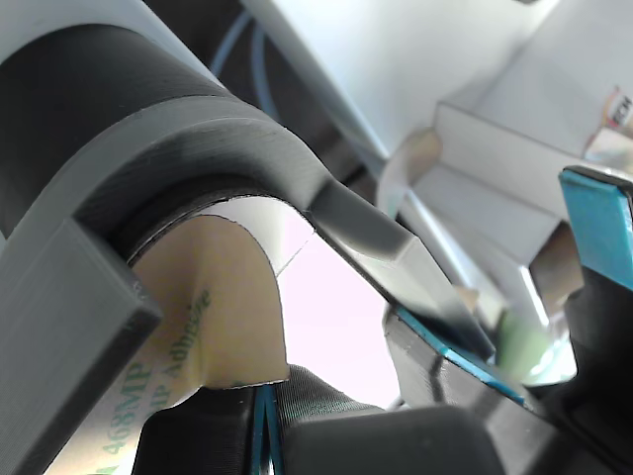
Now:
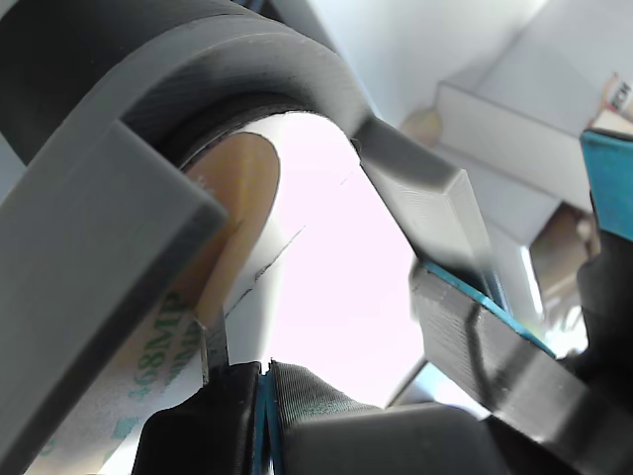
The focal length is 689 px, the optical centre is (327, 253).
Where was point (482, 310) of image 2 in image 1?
[444, 362]
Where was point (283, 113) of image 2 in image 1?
[226, 200]
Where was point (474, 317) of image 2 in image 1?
[437, 369]
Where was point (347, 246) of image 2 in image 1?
[311, 304]
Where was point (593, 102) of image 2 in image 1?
[595, 116]
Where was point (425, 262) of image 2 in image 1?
[398, 309]
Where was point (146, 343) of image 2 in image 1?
[116, 406]
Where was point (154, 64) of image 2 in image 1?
[102, 160]
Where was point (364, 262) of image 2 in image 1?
[331, 316]
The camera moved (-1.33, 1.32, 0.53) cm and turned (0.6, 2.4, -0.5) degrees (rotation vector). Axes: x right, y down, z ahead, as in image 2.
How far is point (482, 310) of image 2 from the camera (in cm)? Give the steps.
Match in image 1: (444, 362)
Lens distortion: small
Corrected for the turn = (444, 362) rotated by (-0.6, -2.4, 0.5) degrees = (414, 370)
Parallax in x = 414 − 482 = -68 px
Pixels from centre = 414 − 327 = 87 px
Depth = (focal length × move right − pixels from centre × move ahead) / parallax = (689 × (-1.33) − 87 × 0.53) / (-68) = (-916.37 − 46.11) / (-68) = -962.48 / (-68) = 14.2 cm
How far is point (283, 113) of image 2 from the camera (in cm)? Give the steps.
Match in image 1: (226, 200)
Lens distortion: small
Corrected for the turn = (226, 200) rotated by (-0.6, -2.4, 0.5) degrees = (197, 206)
Parallax in y = 206 − 113 = 93 px
Pixels from centre = 206 − 253 = -47 px
Depth = (focal length × move down − pixels from centre × move ahead) / parallax = (689 × 1.32 − (-47) × 0.53) / 93 = (909.48 − (-24.91)) / 93 = 934.39 / 93 = 10.0 cm
